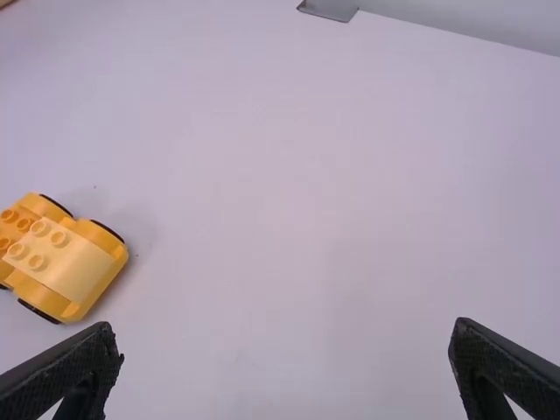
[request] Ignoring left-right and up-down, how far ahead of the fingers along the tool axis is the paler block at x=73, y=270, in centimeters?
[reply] About 8.6 centimetres.
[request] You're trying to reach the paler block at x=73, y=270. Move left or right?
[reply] Left, that's it.
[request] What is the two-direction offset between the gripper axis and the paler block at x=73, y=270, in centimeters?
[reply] Go 11.7 centimetres left and 3.8 centimetres down.
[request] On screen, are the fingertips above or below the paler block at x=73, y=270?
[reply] In the frame, the fingertips are below the paler block at x=73, y=270.
